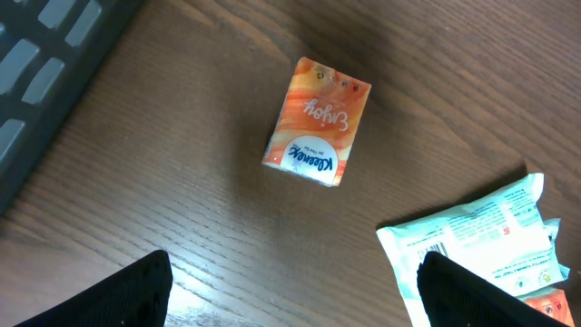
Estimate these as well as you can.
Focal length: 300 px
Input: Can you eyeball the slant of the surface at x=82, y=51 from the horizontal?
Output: 74 degrees
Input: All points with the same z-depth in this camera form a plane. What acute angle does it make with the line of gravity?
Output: 82 degrees
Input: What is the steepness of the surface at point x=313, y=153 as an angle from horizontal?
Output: 5 degrees
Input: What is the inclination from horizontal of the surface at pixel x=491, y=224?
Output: 12 degrees
